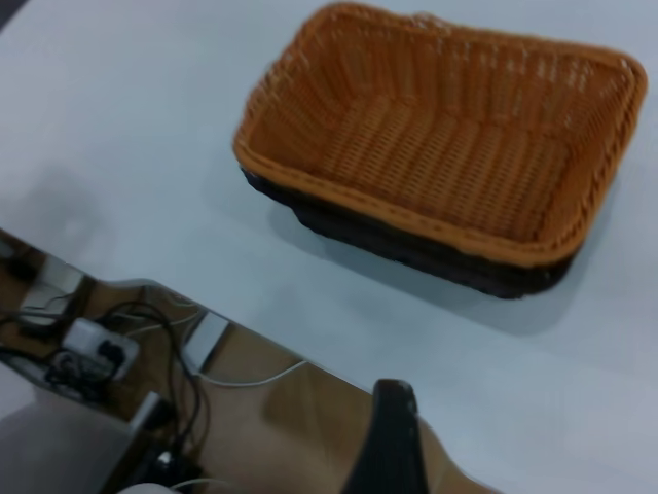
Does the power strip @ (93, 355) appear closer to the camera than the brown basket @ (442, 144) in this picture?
No
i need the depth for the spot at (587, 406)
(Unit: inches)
Approx. 20.1 inches
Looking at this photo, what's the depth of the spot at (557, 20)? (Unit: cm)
Approx. 68.2 centimeters
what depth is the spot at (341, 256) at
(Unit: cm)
Approx. 61.6 centimeters
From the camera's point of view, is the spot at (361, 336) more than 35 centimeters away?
Yes
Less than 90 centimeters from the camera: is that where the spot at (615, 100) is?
Yes
